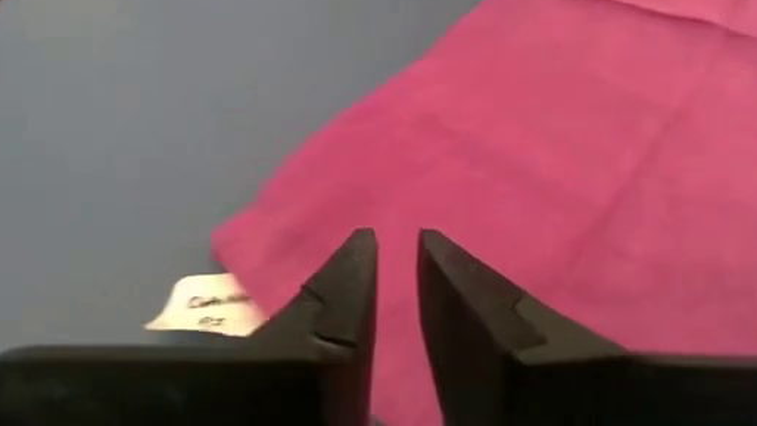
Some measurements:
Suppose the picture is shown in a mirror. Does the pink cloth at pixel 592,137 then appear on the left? yes
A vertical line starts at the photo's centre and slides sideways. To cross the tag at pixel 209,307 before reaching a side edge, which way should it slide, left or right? left
